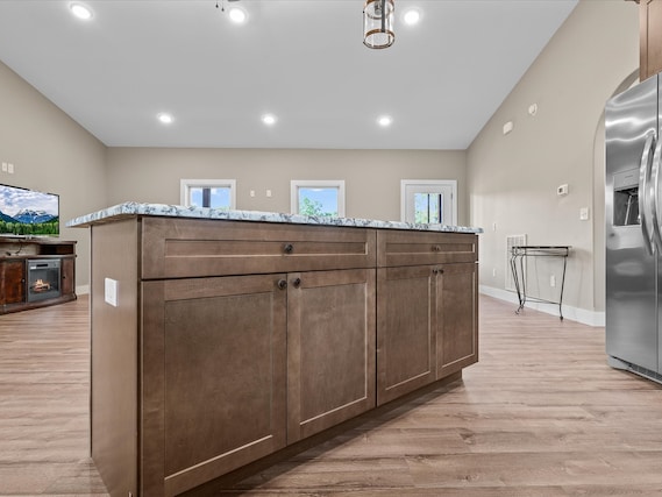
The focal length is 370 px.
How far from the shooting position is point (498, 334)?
10.5 feet

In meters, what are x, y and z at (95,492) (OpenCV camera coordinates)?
(-0.73, 0.76, 1.18)

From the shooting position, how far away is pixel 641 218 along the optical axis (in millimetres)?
2000

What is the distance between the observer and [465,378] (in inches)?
83.7

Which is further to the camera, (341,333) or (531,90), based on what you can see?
(531,90)

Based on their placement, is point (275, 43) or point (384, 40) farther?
point (275, 43)

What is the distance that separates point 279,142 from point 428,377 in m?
6.02

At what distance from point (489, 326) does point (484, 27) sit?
3180 millimetres

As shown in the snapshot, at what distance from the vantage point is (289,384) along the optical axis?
1220 millimetres

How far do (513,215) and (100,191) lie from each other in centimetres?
708

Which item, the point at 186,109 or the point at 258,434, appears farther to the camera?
the point at 186,109

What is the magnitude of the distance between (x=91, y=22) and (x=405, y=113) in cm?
418

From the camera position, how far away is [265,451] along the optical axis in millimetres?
1167

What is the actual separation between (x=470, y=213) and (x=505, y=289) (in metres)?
2.12

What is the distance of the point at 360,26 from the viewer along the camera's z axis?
160 inches

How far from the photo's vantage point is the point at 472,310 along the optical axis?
2.05 meters

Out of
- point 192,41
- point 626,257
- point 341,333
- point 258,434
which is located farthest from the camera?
point 192,41

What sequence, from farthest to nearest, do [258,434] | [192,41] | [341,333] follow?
[192,41] > [341,333] > [258,434]

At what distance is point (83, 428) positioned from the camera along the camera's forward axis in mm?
1604

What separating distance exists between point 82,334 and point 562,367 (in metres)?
3.79

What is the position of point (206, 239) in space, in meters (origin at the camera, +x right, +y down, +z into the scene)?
(-0.34, -0.03, 1.03)

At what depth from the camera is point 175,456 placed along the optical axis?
0.99 m

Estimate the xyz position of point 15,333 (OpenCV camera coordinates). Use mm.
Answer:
(-2783, 751, 3401)
